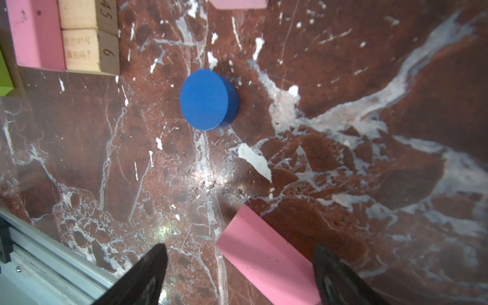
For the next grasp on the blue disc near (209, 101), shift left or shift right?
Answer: Looks like left.
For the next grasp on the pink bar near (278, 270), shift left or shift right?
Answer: Looks like right.
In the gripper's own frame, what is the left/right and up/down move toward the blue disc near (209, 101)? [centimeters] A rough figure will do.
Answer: The gripper should go 1 cm to the left and 7 cm up.
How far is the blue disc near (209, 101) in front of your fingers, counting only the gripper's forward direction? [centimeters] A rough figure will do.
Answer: Close to 3 cm.
